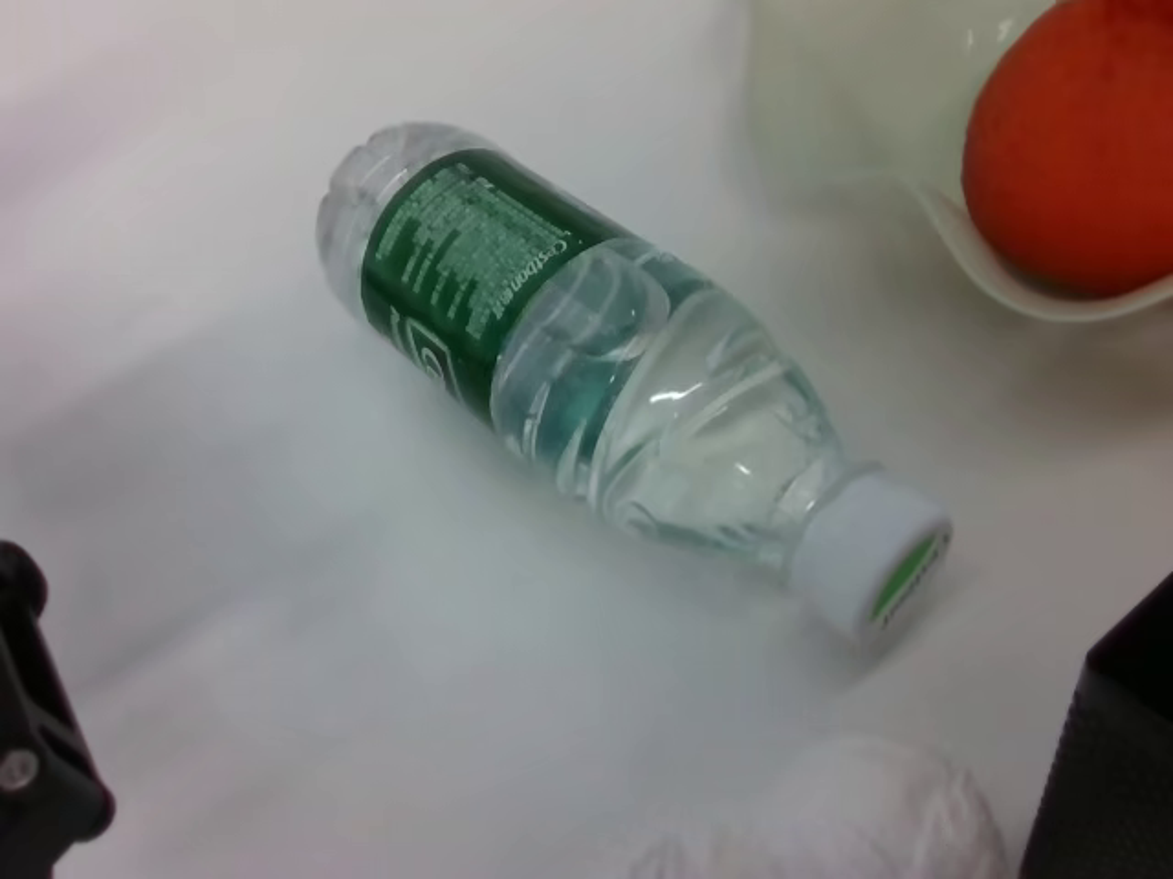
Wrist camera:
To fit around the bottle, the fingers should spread 5.9 centimetres.
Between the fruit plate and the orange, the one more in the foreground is the orange.
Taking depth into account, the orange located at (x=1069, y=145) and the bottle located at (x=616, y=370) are 10.9 centimetres apart.
